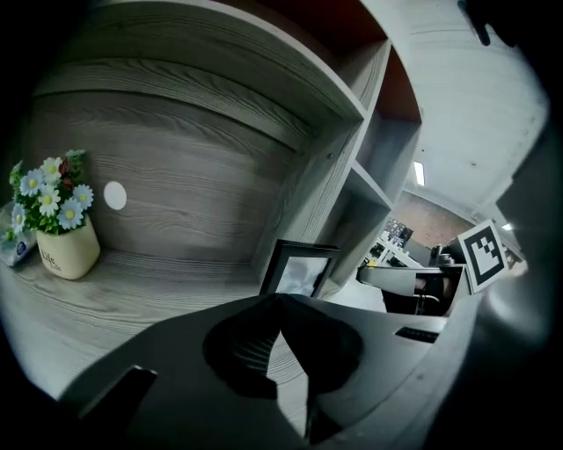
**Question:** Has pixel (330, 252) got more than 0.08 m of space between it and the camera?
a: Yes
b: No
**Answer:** a: Yes

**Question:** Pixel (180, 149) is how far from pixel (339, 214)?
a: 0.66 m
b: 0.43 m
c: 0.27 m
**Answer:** b: 0.43 m

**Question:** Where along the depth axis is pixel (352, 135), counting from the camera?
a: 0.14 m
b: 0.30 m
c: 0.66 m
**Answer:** a: 0.14 m

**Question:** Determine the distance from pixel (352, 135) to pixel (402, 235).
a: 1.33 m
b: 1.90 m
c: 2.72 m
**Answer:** c: 2.72 m

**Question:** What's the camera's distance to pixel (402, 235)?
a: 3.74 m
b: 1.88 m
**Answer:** b: 1.88 m

